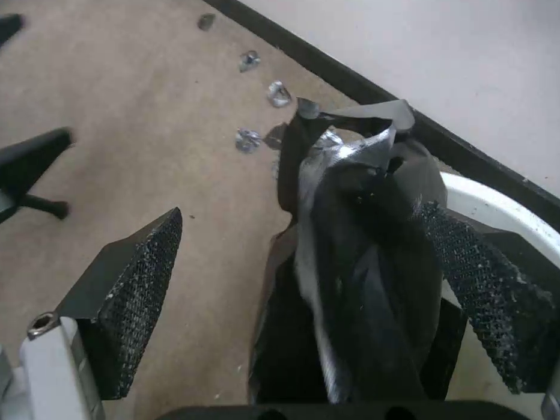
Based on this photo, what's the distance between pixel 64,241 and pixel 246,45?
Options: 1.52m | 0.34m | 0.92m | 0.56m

0.56m

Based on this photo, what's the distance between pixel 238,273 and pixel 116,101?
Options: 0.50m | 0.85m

0.50m

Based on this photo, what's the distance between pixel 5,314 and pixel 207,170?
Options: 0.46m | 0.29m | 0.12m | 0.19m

0.46m

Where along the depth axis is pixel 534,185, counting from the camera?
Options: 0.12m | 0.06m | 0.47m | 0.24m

0.47m

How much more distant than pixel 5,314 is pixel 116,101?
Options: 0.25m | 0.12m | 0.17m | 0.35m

0.17m

